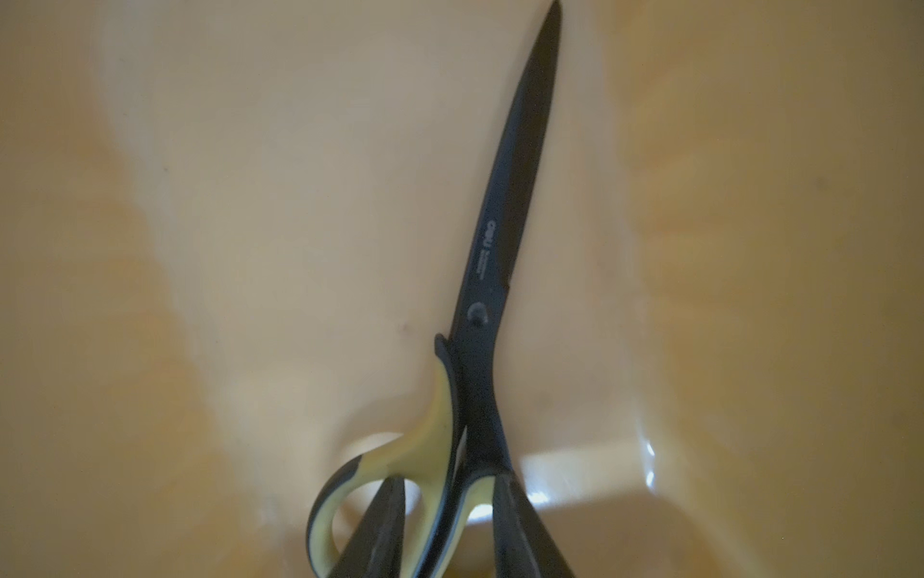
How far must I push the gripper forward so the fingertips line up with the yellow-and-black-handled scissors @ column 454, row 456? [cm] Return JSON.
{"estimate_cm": 0.5}

